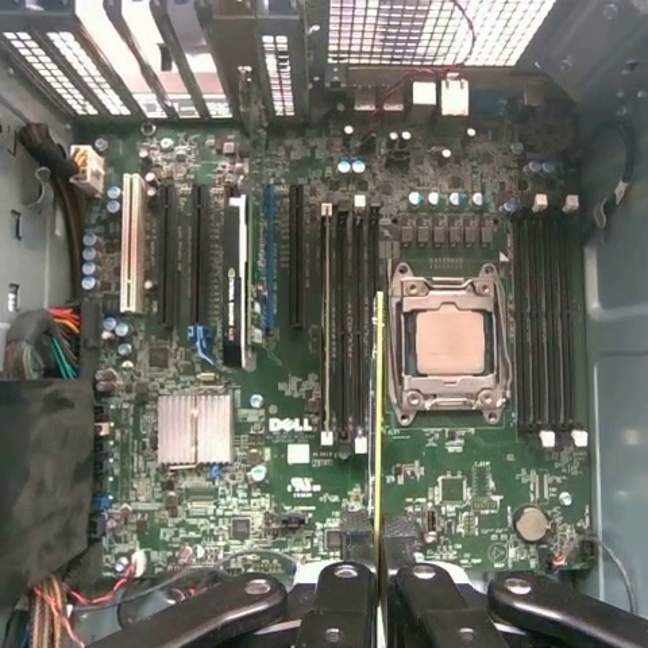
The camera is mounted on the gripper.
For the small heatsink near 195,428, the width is five centimetres.
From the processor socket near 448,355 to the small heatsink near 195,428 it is sixteen centimetres.
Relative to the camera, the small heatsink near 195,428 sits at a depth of thirty-two centimetres.
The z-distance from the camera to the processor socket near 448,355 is thirty-four centimetres.
